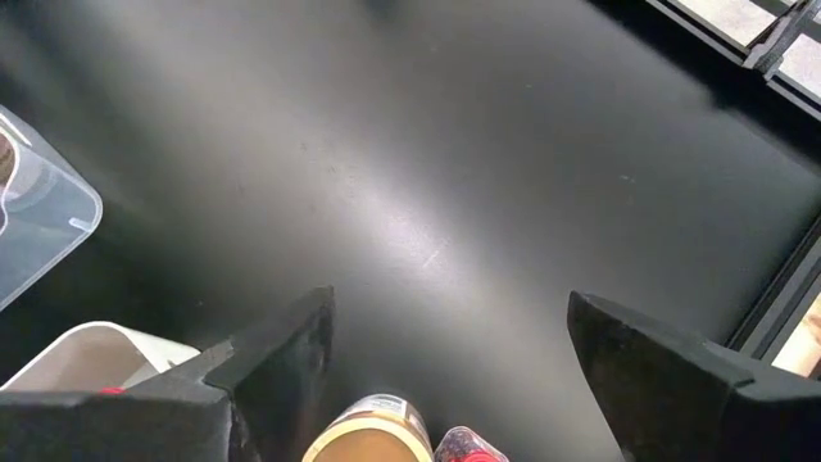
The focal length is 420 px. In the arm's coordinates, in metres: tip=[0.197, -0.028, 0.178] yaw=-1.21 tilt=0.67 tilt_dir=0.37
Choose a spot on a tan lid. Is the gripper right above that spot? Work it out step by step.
Tan lid: pixel (370, 435)
Where the gripper would land: (437, 344)
Error right in the picture: about -0.032 m
Error up in the picture: about -0.041 m
Picture right, in the arm's axes = (cos(yaw), sin(yaw)) = (cos(-1.21), sin(-1.21)) = (0.353, -0.936)
Picture up, in the arm's axes = (-sin(yaw), cos(yaw)) = (0.936, 0.353)
Move = error right * picture right + error up * picture up = -0.032 * (0.353, -0.936) + (-0.041) * (0.936, 0.353) = (-0.050, 0.015) m
Goal = tip + move = (0.197, -0.028) + (-0.050, 0.015) = (0.147, -0.013) m
Distance to move = sqrt((-0.050)^2 + 0.015^2) = 0.052 m
Lined up (within 0.02 m)? 0.052 >= 0.02, so no
